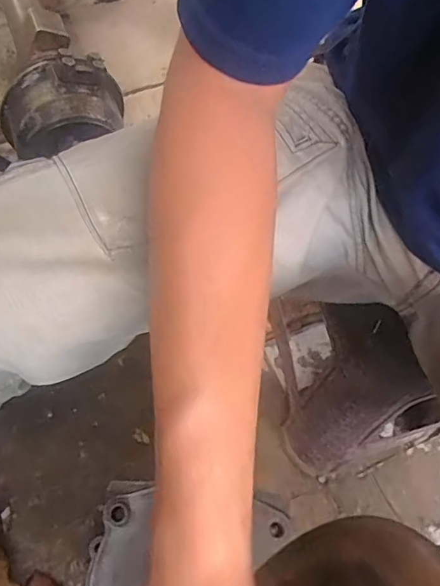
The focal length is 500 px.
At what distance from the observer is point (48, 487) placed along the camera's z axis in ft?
2.17

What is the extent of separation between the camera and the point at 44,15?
2.449 feet

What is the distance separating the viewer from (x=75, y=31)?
1053 millimetres

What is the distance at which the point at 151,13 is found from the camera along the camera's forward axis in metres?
1.07

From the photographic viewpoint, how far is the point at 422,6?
0.708 ft

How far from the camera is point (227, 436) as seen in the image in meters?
0.23

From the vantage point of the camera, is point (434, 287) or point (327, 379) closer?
point (434, 287)

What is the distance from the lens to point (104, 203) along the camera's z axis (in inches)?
10.85

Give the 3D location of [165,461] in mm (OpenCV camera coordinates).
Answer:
(-24, 70, 221)

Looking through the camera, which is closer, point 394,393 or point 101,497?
point 394,393

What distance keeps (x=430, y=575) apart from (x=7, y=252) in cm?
24.3

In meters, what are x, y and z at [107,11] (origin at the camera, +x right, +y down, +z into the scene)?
(-0.259, -0.653, 1.061)

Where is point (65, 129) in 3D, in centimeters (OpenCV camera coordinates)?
(-22.4, -23.7, 67.7)

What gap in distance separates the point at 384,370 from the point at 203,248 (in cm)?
29.3

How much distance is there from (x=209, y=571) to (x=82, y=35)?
1.13 meters

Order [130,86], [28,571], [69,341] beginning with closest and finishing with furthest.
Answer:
[69,341]
[28,571]
[130,86]

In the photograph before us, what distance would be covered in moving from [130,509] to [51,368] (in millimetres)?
181

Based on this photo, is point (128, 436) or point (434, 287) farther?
point (128, 436)

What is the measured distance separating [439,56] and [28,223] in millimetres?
220

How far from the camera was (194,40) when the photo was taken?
23.8 cm

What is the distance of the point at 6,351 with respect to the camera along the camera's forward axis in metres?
0.28

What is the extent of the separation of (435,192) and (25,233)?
8.70 inches

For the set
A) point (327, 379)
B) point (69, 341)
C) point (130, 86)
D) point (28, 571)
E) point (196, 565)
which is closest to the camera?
point (196, 565)
